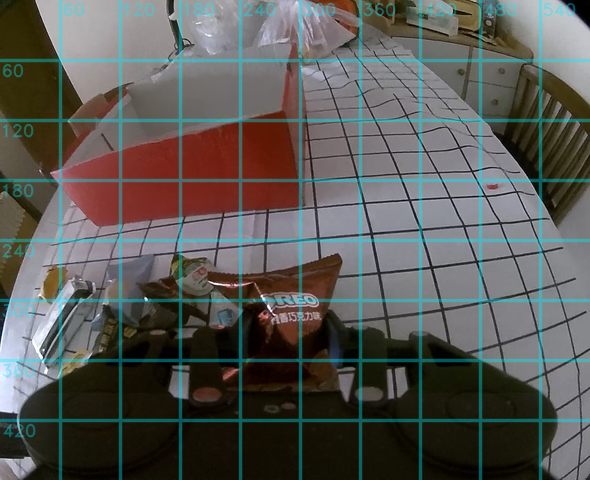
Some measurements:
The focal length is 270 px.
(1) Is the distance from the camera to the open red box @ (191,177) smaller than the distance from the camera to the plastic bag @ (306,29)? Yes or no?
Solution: Yes
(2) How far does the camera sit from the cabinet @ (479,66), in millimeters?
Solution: 583 mm
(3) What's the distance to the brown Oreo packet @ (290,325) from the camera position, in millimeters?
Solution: 120 mm
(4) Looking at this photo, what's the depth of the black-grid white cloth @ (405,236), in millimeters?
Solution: 230 mm
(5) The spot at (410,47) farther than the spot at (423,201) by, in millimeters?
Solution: 331 mm
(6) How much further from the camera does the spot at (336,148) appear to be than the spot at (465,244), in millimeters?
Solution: 95 mm
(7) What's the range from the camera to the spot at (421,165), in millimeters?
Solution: 276 mm
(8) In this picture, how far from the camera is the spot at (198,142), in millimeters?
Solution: 189 mm
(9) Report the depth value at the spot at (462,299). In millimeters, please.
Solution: 190 mm
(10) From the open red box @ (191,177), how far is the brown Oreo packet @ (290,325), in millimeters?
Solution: 169 mm
